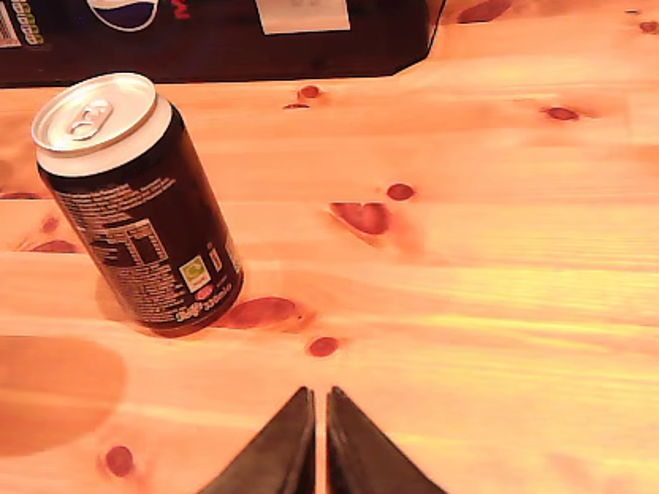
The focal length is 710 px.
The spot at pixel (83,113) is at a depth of 0.297 metres.
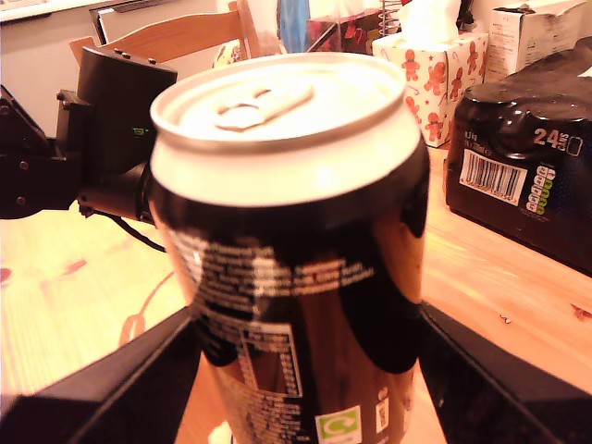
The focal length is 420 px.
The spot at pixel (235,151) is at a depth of 0.073 metres.
